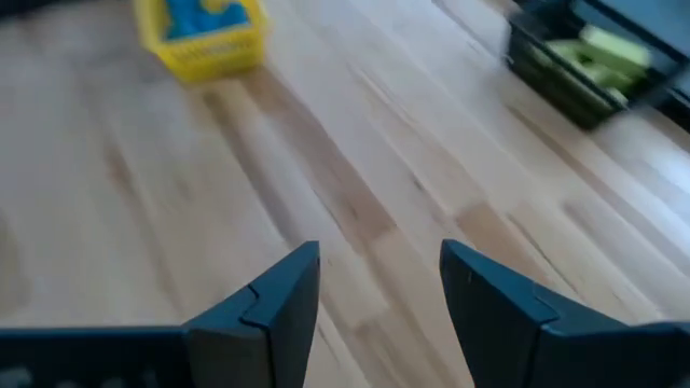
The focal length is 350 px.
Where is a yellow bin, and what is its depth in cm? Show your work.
Location: (207, 55)
Endpoints: (142, 40), (263, 40)
Apparent size = 263 − 142 = 121 px
Physical size ≈ 10.9 cm
Distance from the camera = focal length × physical size / apparent size = 350 × 10.9 / 121 = 31.5 cm
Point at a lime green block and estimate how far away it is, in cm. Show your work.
Location: (611, 50)
Endpoints: (580, 38), (648, 66)
Apparent size = √((648 − 580)² + (66 − 38)²) = 74 px
Physical size ≈ 6.9 cm
Distance from the camera = focal length × physical size / apparent size = 350 × 6.9 / 74 = 32.6 cm
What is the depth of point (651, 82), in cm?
34.7
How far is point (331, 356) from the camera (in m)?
0.252
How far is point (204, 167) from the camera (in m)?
0.321
